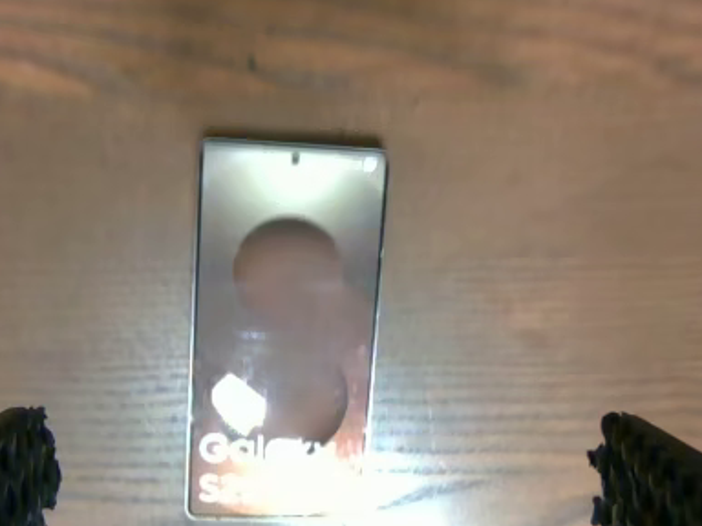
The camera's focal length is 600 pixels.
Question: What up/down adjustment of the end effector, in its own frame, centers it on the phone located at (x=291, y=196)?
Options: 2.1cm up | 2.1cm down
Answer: 2.1cm down

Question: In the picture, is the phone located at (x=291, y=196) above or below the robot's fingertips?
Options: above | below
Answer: above

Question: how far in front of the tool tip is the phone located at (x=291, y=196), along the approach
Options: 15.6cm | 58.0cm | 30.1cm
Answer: 15.6cm

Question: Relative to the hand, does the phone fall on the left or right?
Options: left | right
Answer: left

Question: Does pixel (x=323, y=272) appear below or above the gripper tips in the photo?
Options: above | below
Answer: above

